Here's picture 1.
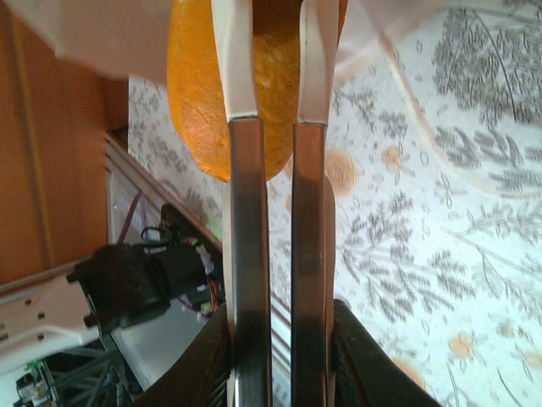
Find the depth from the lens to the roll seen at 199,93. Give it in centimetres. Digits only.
11.7
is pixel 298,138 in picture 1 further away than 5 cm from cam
Yes
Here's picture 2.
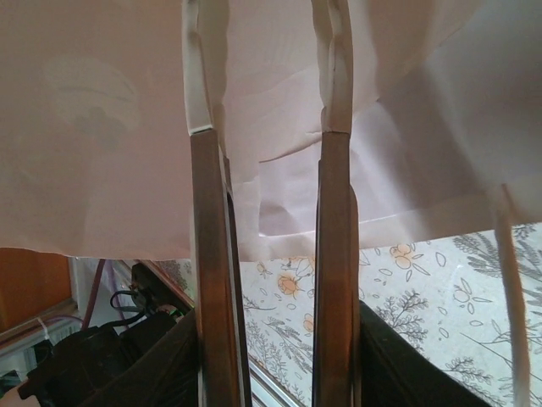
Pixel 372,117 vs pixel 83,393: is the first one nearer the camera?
Yes
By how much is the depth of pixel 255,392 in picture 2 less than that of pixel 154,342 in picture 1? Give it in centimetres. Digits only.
31.8
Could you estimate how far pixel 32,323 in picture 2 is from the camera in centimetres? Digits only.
58.3
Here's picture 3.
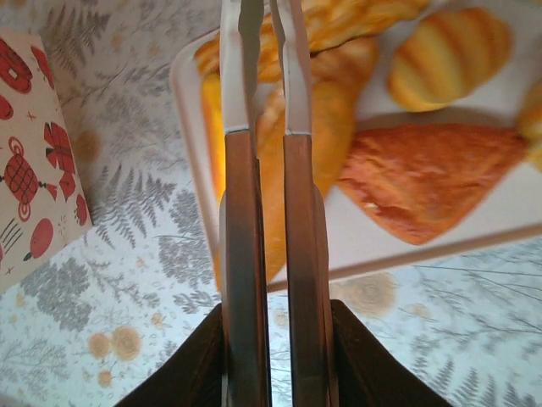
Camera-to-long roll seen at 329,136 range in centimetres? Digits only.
23.3
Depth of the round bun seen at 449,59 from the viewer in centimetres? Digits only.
23.4
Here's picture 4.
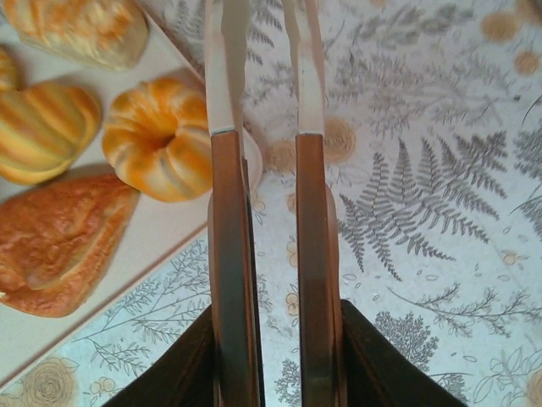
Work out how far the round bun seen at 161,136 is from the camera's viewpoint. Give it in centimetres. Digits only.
24.8
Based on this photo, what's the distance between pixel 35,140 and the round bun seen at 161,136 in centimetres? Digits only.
9.2
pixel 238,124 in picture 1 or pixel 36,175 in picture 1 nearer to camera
pixel 238,124 in picture 1
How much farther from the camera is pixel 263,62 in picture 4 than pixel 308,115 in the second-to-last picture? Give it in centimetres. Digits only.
19.9
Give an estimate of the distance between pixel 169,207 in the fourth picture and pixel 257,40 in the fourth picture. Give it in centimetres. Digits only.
16.5
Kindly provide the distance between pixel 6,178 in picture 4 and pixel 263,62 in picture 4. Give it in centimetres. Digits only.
23.1
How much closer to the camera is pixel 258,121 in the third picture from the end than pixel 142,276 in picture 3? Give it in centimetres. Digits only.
14.0
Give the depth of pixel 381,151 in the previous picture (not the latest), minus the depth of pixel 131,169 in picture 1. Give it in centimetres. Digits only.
-29.6
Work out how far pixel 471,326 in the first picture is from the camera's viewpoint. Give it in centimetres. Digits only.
22.0
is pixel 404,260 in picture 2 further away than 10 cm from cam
Yes
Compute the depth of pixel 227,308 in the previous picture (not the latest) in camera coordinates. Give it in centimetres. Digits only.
8.0
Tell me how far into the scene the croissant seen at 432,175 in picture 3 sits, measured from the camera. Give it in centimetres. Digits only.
23.5
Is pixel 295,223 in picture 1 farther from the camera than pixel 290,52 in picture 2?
No
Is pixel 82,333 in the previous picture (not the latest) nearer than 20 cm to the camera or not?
No
